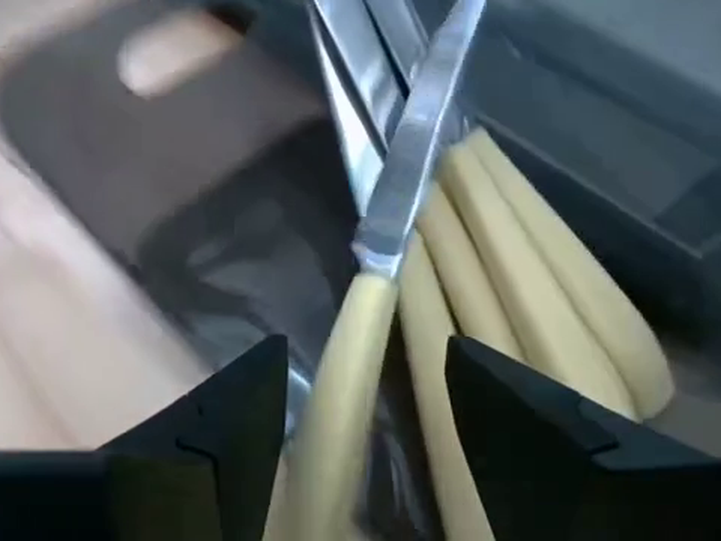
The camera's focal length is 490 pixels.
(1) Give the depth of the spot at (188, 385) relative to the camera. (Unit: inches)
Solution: 6.4 in
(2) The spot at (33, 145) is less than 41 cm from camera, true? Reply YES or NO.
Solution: YES
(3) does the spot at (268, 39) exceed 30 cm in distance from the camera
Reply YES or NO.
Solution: NO
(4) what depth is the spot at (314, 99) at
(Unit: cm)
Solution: 23.2 cm
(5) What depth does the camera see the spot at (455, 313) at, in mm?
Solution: 138 mm
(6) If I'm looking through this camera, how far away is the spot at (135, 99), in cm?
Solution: 22.2 cm
